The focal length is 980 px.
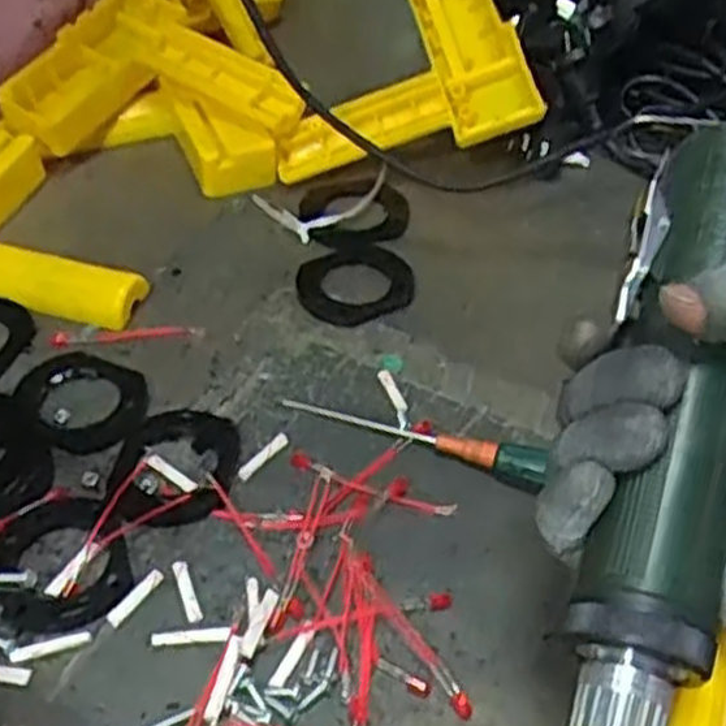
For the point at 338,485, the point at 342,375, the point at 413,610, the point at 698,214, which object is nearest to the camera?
the point at 698,214

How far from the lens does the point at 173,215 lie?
0.539m

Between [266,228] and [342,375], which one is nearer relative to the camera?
[342,375]

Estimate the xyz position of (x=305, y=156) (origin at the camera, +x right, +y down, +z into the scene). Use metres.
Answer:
(-0.032, -0.115, 0.561)

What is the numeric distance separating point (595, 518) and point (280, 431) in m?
0.175

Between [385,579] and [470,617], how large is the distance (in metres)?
0.035

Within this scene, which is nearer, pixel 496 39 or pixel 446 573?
pixel 446 573

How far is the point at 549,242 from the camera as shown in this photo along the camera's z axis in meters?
0.528

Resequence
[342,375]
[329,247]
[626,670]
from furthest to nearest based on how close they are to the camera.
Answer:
[329,247], [342,375], [626,670]

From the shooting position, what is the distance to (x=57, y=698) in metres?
0.336

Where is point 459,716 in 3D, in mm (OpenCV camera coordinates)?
(34, 123, 333)

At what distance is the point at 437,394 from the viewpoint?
0.441m

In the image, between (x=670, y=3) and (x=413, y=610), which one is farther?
(x=670, y=3)

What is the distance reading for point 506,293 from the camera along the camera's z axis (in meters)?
0.498

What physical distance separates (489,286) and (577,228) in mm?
73

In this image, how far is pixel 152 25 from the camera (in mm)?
600

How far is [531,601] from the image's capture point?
36.4 cm

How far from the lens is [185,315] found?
0.485 metres

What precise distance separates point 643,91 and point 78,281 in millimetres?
339

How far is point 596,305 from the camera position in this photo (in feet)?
1.629

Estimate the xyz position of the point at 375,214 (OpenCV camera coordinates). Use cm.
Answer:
(0.7, -8.0, 53.6)

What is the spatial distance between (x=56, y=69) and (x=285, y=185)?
0.151 meters

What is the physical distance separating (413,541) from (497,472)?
5.0 cm
